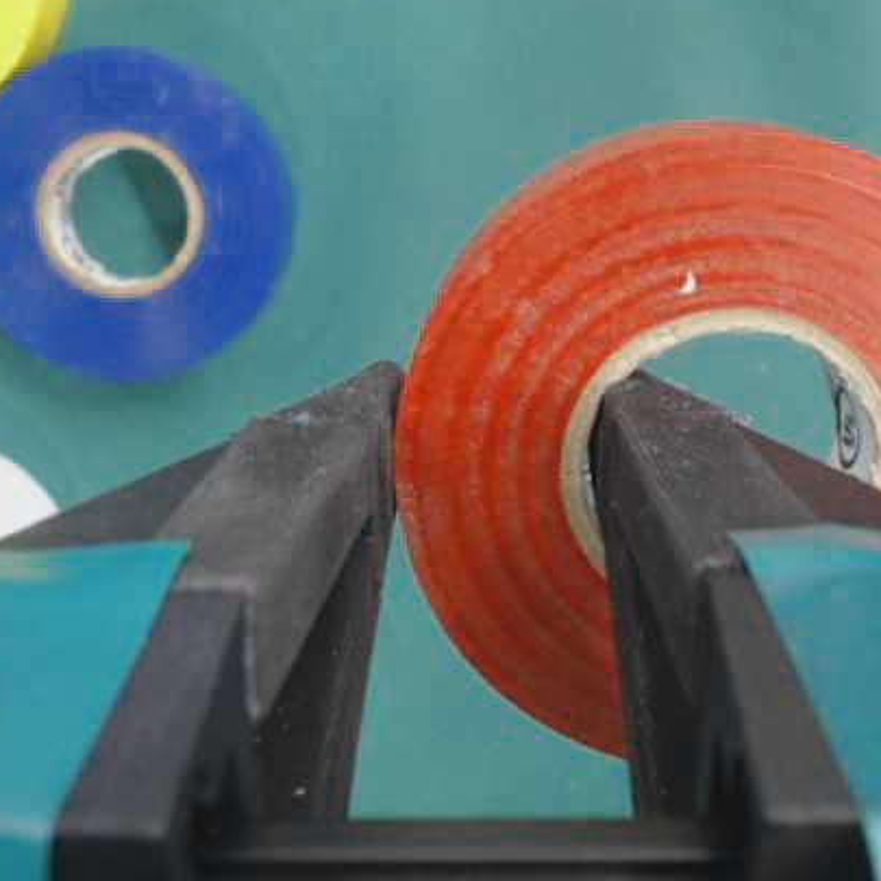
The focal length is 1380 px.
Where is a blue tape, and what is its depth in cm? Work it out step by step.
Pixel: (101, 88)
Opposite edges: (53, 359), (186, 71)
Span in pixels = sqrt((186 - 53)^2 + (359 - 71)^2) = 317 px
True span: about 7.3 cm
Depth = focal length * true span / span in pixels = 1380 * 7.3 / 317 = 31.8 cm
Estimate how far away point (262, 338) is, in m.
0.337
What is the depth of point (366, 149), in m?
0.333
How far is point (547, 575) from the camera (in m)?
0.143
